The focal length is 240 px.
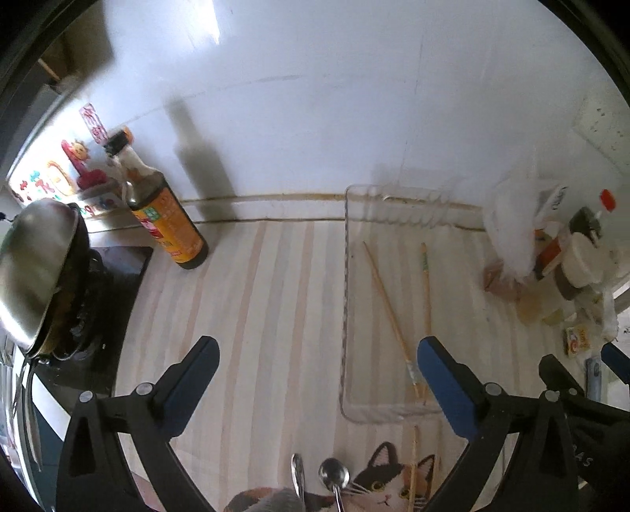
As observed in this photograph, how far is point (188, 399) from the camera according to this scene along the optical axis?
69mm

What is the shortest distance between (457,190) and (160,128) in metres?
0.446

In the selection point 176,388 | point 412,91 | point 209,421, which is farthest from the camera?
point 209,421

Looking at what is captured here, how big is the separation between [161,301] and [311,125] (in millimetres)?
342

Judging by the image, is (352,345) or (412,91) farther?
(352,345)

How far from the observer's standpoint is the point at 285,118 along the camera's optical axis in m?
0.248

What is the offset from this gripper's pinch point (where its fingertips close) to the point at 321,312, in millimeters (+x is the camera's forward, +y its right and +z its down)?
(180, 2, 24)

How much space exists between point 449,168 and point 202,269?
1.311 feet

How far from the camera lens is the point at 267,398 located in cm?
25.8

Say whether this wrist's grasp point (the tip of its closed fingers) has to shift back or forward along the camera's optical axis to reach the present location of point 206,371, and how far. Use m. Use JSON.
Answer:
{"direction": "back", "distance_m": 0.044}

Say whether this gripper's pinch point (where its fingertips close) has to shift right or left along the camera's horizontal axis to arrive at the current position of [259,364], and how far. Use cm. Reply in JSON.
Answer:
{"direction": "left", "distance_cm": 7.6}

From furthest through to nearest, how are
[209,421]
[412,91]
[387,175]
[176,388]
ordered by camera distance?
[387,175], [209,421], [412,91], [176,388]

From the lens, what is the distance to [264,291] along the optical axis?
0.330 meters

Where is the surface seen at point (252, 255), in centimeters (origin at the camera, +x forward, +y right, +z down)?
(36.1, -10.3, -1.9)

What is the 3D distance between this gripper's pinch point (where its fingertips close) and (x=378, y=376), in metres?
0.181

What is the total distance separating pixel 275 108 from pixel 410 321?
0.313 metres

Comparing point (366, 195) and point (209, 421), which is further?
point (366, 195)

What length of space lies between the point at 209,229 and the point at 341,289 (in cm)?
25.2

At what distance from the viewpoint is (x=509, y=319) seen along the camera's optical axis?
280 millimetres

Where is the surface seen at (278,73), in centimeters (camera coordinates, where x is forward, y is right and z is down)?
(19.4, -4.4, -20.6)

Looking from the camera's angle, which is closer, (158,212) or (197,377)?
(197,377)

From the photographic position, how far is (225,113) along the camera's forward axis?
0.237m

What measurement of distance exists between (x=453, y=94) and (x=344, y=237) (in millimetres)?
259

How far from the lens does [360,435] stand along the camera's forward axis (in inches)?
9.05

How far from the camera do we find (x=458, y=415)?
62mm

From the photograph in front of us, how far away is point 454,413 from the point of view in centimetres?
6.4

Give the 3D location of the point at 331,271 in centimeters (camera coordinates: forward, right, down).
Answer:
(34.0, 1.6, 0.5)
